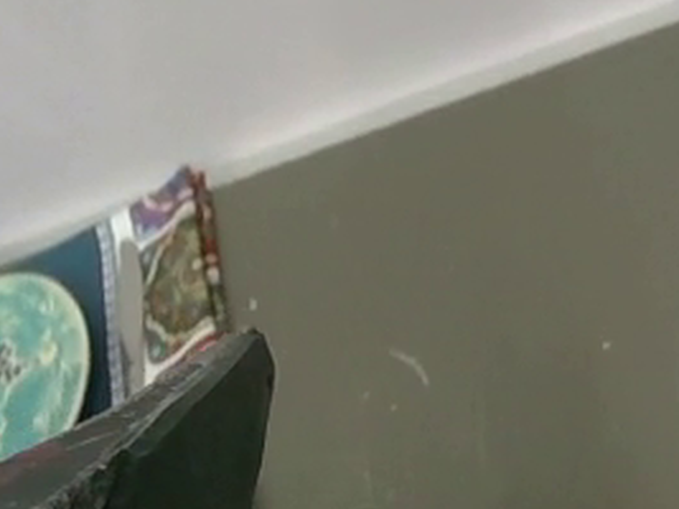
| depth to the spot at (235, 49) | 716 millimeters |
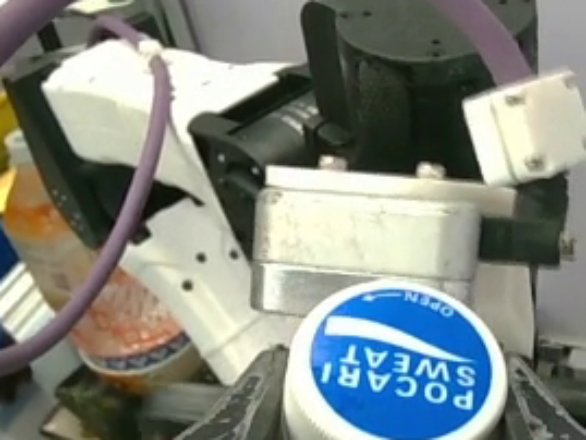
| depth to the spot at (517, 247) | 155 millimeters |
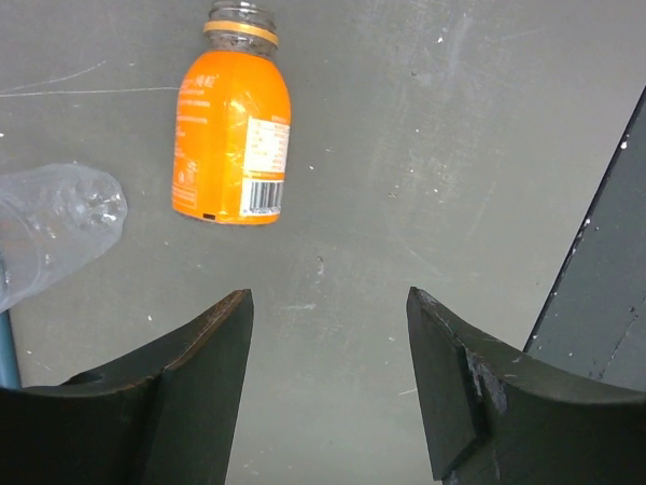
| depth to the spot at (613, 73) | 261 millimeters |
